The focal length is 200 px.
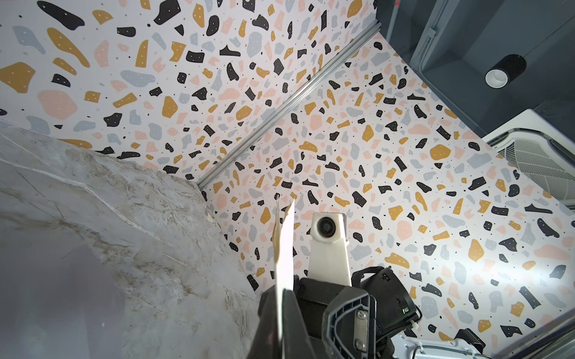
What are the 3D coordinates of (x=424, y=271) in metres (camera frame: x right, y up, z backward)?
(0.464, -0.252, -0.658)

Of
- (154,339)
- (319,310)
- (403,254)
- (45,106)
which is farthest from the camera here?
(403,254)

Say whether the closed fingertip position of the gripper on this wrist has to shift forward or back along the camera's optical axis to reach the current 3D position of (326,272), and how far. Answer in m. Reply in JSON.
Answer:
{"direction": "forward", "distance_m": 0.130}

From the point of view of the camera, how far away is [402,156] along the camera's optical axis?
735 millimetres

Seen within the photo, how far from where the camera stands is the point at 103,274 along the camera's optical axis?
0.33 meters

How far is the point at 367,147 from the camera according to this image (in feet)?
2.51

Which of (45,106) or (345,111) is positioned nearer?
(45,106)

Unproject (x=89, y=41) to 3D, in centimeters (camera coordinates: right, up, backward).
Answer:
(-34.9, 25.1, -36.2)

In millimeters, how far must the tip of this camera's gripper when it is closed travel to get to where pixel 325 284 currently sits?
131

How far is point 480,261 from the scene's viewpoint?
627 millimetres

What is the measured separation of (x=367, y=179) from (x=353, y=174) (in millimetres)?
49

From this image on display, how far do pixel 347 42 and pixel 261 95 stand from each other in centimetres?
39.8

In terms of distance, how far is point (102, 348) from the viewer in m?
0.28

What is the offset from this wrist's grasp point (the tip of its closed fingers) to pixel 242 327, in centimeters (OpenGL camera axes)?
(-10.8, -29.3, -44.2)

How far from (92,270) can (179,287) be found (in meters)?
0.16

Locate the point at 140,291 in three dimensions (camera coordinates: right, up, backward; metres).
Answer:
(-0.262, -0.175, -0.367)

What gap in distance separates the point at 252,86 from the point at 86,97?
41.4 cm

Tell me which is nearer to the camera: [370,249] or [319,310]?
[319,310]

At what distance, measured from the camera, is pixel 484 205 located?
65.4cm

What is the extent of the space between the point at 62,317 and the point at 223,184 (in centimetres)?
63.1

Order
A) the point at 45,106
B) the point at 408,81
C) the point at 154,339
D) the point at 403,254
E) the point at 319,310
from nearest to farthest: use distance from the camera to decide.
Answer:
the point at 319,310 < the point at 154,339 < the point at 45,106 < the point at 403,254 < the point at 408,81

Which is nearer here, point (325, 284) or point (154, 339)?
point (325, 284)

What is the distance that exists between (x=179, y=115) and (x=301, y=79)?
0.47 m

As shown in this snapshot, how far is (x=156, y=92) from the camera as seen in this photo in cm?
49.8

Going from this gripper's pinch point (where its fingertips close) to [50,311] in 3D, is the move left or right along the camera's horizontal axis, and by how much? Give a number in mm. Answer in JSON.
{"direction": "left", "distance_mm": 299}

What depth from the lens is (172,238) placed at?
51.8 centimetres

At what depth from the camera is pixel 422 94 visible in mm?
751
